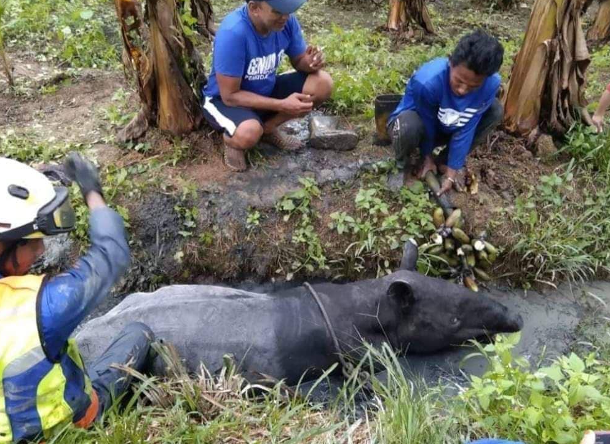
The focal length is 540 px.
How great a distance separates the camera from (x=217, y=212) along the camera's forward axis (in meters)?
4.67

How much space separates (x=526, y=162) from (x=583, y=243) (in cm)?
98

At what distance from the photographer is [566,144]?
5.24m

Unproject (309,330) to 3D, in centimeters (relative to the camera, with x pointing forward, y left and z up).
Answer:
(385, -3, -77)

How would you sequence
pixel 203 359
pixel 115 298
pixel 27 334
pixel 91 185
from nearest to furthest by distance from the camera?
pixel 27 334 < pixel 91 185 < pixel 203 359 < pixel 115 298

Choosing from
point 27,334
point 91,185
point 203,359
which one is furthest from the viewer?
point 203,359

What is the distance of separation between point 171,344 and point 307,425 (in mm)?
1098

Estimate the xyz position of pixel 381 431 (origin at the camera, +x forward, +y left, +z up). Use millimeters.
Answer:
(2619, -370, -1012)

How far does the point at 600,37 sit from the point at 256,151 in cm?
582

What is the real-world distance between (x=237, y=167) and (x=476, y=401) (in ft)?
9.77

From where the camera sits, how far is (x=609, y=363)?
11.3ft

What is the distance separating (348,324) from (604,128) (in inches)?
137

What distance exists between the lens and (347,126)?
551 centimetres

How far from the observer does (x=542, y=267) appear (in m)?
4.55

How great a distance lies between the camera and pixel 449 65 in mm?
4251

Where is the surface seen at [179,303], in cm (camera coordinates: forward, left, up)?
(386, 89, -58)

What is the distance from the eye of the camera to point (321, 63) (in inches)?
189

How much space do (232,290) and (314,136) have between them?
1.76 meters

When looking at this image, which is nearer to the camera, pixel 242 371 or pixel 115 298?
pixel 242 371

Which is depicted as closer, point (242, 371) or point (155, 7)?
point (242, 371)

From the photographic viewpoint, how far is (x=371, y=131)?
5.42m

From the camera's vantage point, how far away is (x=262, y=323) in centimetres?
383

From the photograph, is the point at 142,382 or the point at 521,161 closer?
the point at 142,382
